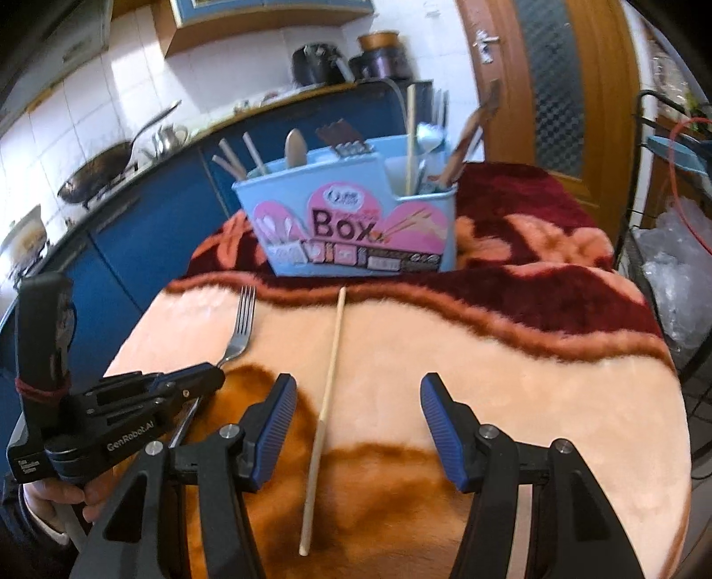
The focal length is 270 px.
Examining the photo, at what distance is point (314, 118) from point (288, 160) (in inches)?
31.75

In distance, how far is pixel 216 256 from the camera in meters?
0.358

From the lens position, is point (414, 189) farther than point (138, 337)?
No

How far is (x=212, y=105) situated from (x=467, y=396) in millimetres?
1400

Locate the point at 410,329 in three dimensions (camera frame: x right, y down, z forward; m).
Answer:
(0.036, 0.014, 0.183)

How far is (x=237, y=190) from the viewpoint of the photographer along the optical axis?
213mm

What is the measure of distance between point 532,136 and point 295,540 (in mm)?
1483

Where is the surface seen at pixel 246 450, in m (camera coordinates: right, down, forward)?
(-0.034, 0.044, 0.071)

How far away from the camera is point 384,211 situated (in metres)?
0.192

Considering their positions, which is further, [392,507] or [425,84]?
[425,84]

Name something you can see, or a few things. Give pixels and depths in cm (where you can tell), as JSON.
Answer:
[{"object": "fork", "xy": [240, 330], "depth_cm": 22.0}, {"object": "chopstick", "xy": [327, 383], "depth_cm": 16.7}, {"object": "box", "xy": [356, 232], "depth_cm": 21.1}, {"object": "wooden door", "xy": [551, 80]}]

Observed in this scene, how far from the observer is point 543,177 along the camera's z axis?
0.321m

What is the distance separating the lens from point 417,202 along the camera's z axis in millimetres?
183

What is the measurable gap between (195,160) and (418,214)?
706 mm

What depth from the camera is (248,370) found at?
192 millimetres

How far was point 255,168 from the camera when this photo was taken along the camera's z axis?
0.709 m

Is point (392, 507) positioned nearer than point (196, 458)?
No

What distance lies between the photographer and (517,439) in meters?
0.113
